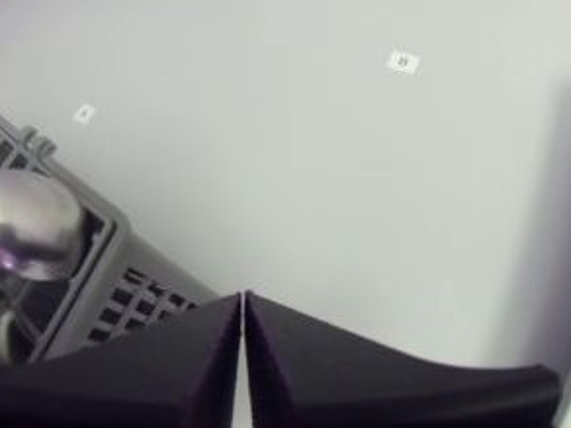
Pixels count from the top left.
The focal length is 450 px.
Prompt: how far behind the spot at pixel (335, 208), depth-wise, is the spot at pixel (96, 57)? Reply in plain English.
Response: The depth gap between the spot at pixel (335, 208) and the farther spot at pixel (96, 57) is 4.2 in.

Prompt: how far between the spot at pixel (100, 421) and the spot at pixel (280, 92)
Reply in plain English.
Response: Measured point to point, the spot at pixel (100, 421) and the spot at pixel (280, 92) are 9.9 in apart.

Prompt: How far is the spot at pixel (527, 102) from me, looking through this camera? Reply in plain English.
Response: The camera is separated from the spot at pixel (527, 102) by 9.0 in.

